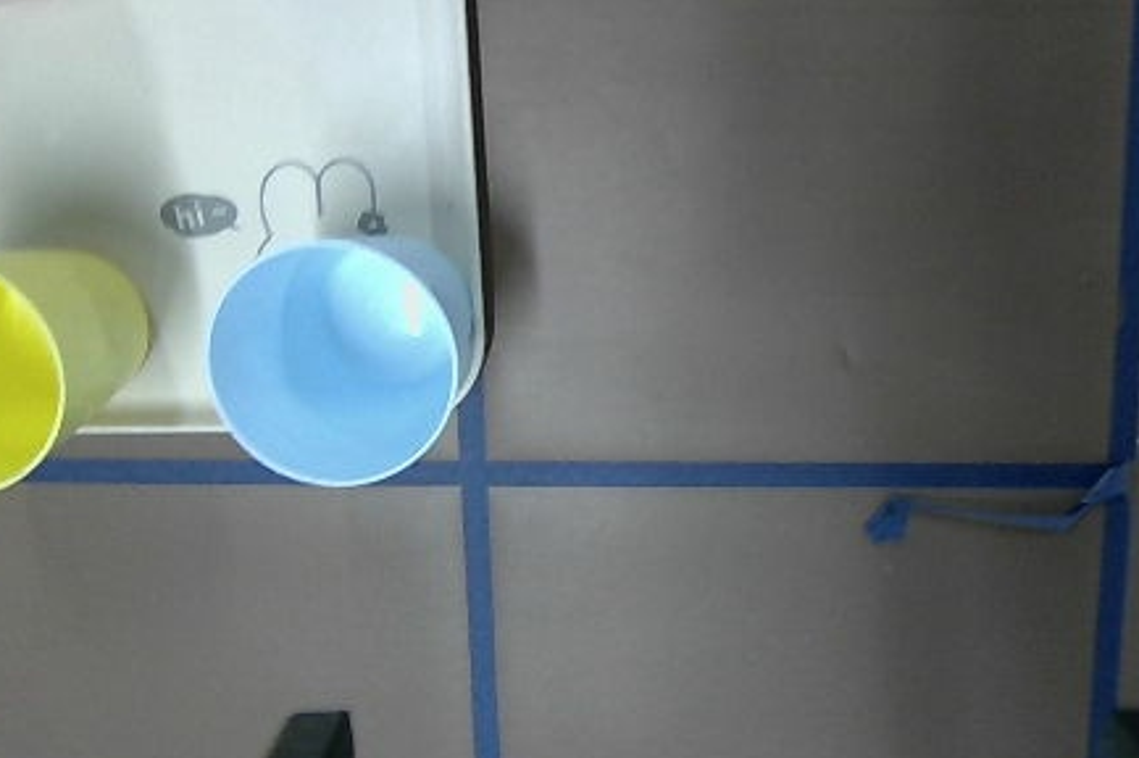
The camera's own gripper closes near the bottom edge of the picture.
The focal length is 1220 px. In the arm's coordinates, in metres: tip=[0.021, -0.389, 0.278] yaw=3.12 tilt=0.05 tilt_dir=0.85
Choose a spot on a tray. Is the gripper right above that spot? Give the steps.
Tray: pixel (245, 6)
Going straight down, the gripper lands at: (708, 333)
Offset right in the picture ≈ -0.161 m
Offset up in the picture ≈ 0.121 m
Picture right, in the arm's axes = (cos(yaw), sin(yaw)) = (cos(3.12), sin(3.12)) = (-1.000, 0.022)
Picture up, in the arm's axes = (-sin(yaw), cos(yaw)) = (-0.022, -1.000)
Move = offset right × picture right + offset up × picture up = -0.161 × (-1.000, 0.022) + 0.121 × (-0.022, -1.000) = (0.158, -0.125) m
Goal = tip + move = (0.021, -0.389) + (0.158, -0.125) = (0.179, -0.514) m
Length of the move = √(0.158² + (-0.125)²) = 0.201 m
Lined up (within 0.02 m)? 0.201 ≥ 0.02, so no
